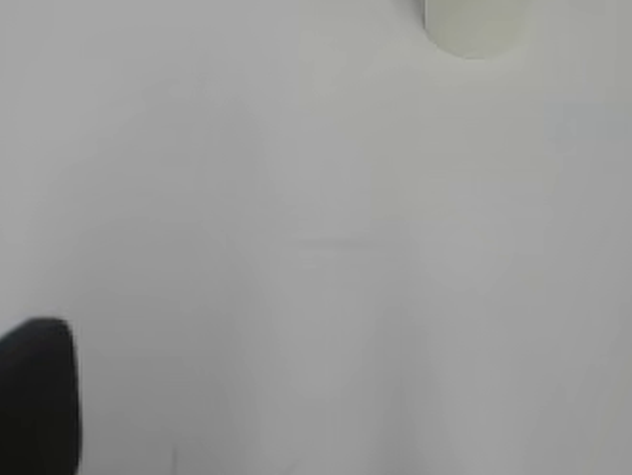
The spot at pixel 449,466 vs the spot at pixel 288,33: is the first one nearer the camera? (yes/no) Yes.
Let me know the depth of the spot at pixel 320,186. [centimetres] Roughly 41.7 centimetres.
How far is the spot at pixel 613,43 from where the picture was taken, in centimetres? Depth: 46.9 centimetres.
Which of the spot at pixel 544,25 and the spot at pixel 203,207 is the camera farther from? Looks like the spot at pixel 544,25.
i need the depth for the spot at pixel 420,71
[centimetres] About 45.7 centimetres.
